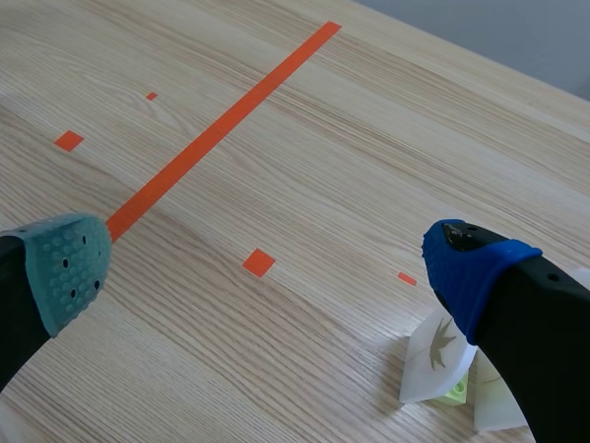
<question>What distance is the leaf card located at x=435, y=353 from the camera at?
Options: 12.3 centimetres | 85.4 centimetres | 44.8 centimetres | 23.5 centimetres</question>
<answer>23.5 centimetres</answer>
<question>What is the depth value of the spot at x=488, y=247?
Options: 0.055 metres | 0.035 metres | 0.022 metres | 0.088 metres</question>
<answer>0.088 metres</answer>
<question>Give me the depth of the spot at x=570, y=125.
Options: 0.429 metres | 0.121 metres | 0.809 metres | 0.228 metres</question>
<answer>0.429 metres</answer>
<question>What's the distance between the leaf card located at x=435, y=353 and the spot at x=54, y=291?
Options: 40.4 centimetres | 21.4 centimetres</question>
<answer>21.4 centimetres</answer>
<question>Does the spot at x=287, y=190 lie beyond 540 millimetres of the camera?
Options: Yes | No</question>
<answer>No</answer>
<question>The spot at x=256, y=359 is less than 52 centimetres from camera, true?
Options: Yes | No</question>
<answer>Yes</answer>
